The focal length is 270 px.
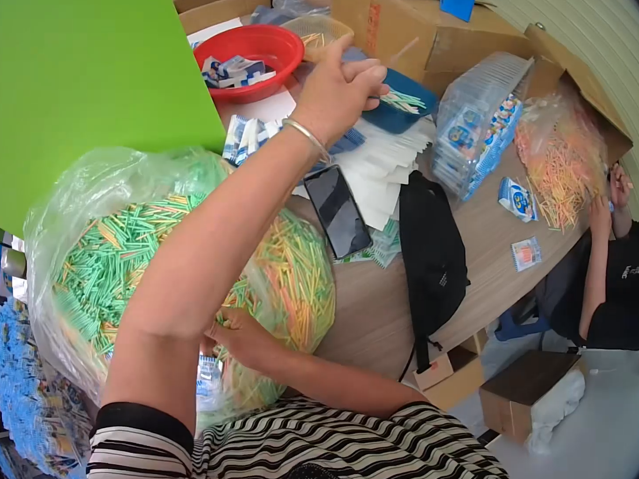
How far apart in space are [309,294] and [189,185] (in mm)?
265

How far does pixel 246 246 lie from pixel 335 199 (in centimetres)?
52.5

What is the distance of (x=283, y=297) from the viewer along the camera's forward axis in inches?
16.00

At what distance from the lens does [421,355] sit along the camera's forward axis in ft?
1.474

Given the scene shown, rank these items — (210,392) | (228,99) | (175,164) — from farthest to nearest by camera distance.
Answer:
(228,99) → (175,164) → (210,392)

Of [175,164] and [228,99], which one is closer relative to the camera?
[175,164]

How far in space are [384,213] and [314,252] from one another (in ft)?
0.490

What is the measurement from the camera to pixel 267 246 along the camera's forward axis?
0.429m

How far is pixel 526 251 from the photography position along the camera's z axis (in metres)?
0.514

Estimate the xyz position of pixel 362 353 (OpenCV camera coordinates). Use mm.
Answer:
(79, 202, 451)

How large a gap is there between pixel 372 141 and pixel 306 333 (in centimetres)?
35.7

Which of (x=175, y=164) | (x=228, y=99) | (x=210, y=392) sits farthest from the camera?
(x=228, y=99)

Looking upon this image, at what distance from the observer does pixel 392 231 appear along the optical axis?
50.6 centimetres

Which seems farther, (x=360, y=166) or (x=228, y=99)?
(x=228, y=99)

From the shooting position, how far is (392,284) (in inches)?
19.15

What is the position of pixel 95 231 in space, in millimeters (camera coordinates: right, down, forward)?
(-410, -15, 375)

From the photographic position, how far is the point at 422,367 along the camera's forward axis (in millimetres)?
456

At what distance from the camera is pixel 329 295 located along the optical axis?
0.461 metres

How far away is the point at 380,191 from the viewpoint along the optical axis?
48.7 cm

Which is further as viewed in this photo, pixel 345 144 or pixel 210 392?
pixel 345 144

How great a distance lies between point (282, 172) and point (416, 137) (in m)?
0.402

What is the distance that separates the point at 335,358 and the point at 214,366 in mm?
209

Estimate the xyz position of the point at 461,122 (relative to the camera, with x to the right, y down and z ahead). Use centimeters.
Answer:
(28.3, -22.6, 44.5)
